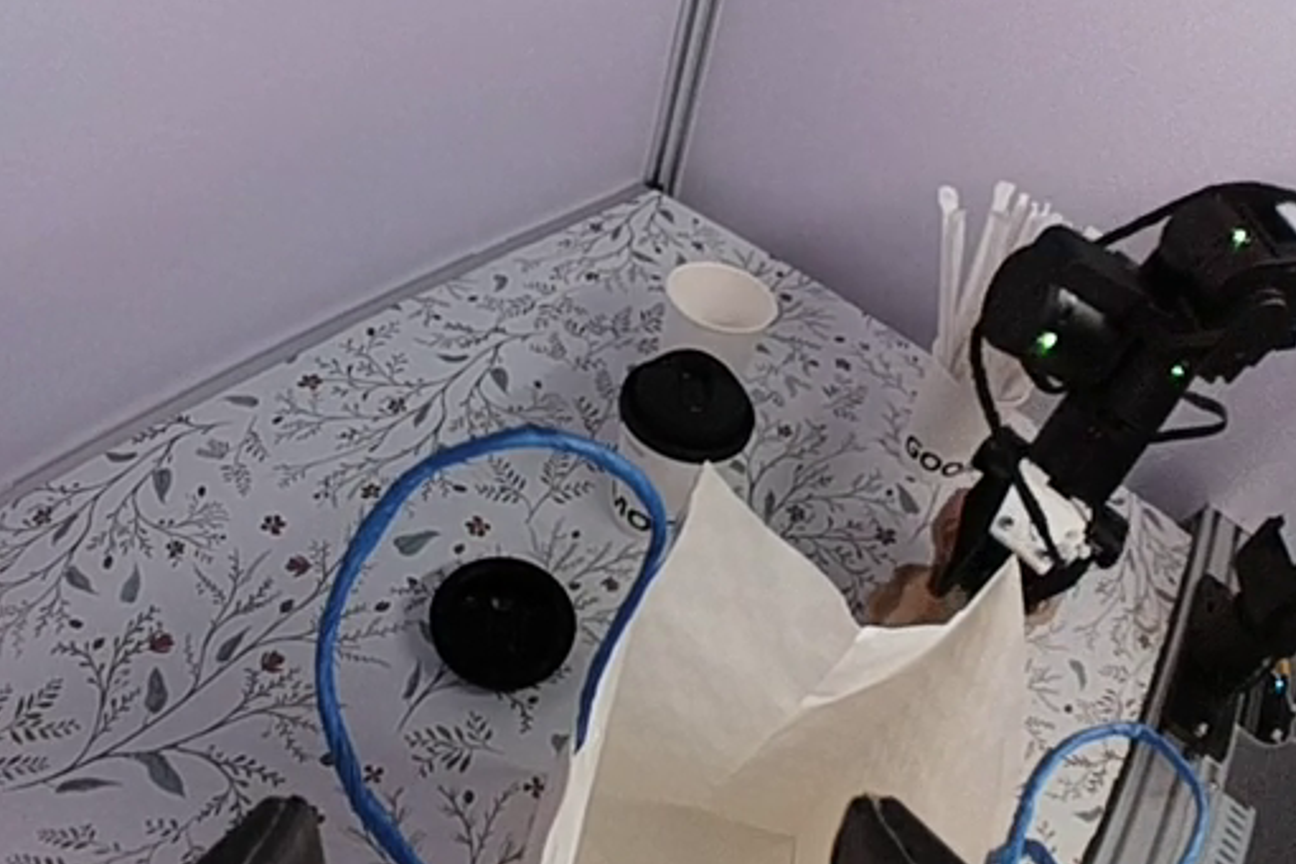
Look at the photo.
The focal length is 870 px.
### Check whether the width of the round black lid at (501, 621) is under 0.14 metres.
Yes.

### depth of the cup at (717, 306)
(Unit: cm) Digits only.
67.2

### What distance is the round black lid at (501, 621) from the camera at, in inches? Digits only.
21.0

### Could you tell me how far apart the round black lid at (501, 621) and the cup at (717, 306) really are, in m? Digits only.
0.300

